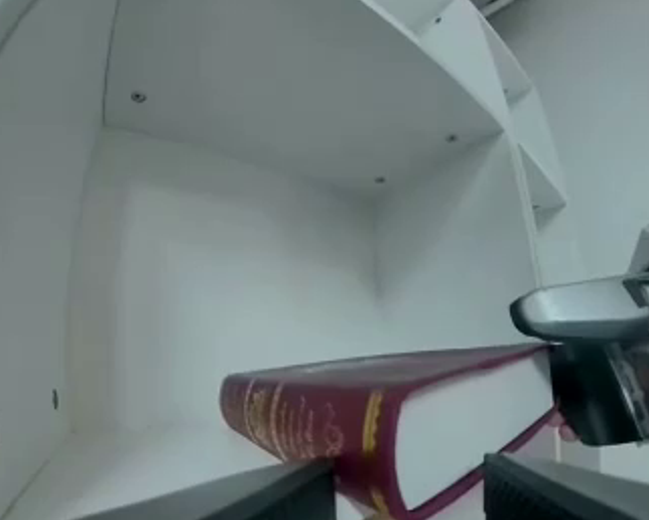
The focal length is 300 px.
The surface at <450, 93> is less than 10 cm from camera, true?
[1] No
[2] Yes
[1]

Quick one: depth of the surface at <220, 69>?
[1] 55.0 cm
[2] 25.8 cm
[2]

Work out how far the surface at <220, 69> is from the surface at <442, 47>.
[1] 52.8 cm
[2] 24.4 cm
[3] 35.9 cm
[3]

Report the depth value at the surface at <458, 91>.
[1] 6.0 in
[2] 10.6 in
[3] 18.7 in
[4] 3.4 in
[2]

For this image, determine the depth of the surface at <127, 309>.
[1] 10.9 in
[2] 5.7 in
[1]

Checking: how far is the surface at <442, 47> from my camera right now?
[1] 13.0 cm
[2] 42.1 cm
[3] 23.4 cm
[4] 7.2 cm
[2]

